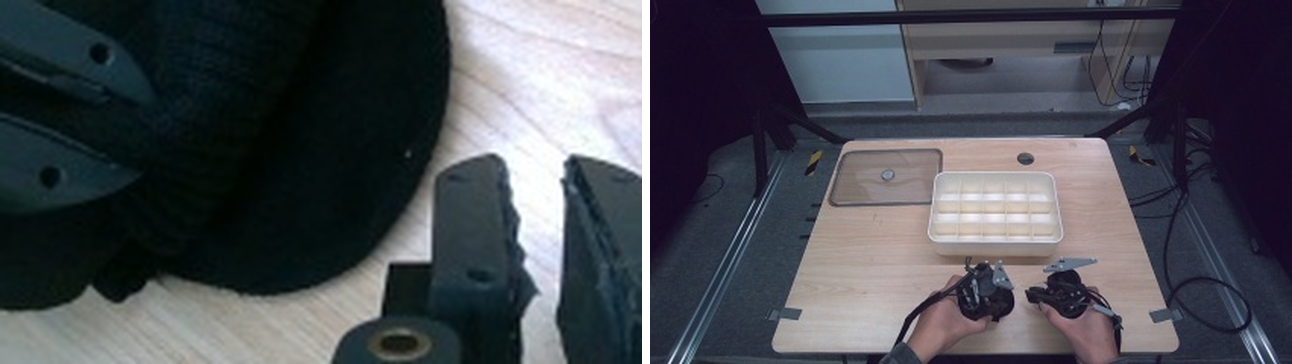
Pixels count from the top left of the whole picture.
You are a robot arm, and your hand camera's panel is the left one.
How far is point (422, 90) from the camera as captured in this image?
14.7cm

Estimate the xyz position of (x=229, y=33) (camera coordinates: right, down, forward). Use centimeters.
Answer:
(-1.4, -2.4, 13.2)

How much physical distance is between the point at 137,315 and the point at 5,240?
0.029m

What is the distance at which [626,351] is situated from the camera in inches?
2.56

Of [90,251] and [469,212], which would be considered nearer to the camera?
[469,212]

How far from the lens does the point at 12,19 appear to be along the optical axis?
0.381 feet

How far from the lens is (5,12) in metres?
0.116

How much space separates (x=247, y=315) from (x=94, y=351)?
0.033 m

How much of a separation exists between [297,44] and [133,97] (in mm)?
29

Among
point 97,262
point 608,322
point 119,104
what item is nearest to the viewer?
point 608,322

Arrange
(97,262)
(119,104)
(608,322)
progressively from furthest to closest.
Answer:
(97,262), (119,104), (608,322)

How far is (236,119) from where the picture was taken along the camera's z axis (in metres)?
0.137

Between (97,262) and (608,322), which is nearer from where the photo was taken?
(608,322)

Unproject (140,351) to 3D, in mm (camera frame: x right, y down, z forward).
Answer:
(-33, 32, 158)

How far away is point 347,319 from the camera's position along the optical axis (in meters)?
0.142

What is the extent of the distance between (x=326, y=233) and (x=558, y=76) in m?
0.052

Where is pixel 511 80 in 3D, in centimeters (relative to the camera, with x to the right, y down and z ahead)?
(3.6, -1.9, 14.4)

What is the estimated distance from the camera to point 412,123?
0.146 metres

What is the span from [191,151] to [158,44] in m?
0.019

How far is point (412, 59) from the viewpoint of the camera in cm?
15.0

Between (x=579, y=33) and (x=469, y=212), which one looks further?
(x=579, y=33)

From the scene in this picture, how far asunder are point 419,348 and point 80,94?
0.271ft

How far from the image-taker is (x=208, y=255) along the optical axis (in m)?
0.154
